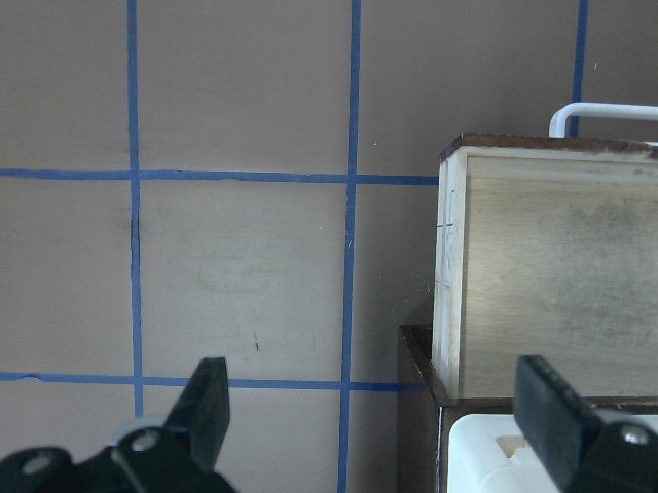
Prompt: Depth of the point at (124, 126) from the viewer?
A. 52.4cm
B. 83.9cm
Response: A.

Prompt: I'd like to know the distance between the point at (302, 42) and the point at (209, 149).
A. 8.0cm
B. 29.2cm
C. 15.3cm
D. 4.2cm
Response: C.

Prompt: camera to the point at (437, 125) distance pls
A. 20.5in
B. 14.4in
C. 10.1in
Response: A.

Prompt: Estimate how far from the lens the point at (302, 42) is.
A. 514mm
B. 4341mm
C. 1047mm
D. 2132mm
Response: A.

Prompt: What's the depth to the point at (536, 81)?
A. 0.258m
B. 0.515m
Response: B.

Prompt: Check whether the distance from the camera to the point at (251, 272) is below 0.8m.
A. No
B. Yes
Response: B.

